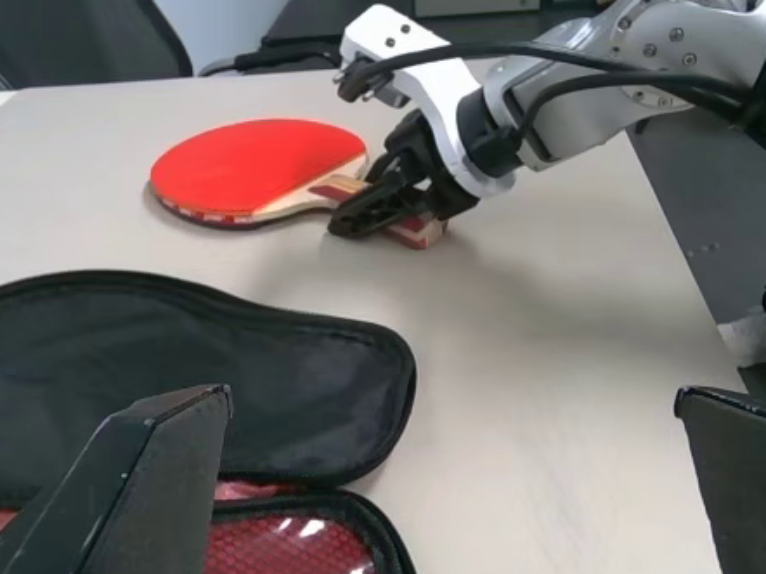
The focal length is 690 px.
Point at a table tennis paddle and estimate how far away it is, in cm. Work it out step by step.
Position in the image: (248, 174)
Edges: (152, 192), (365, 153)
Span in pixels = √((365 - 152)² + (192 - 153)²) = 217 px
True span ≈ 15.3 cm
Depth = focal length × true span / span in pixels = 690 × 15.3 / 217 = 48.6 cm
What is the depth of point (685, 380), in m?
0.31
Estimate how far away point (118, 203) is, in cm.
47.9
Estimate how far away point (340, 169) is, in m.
0.48
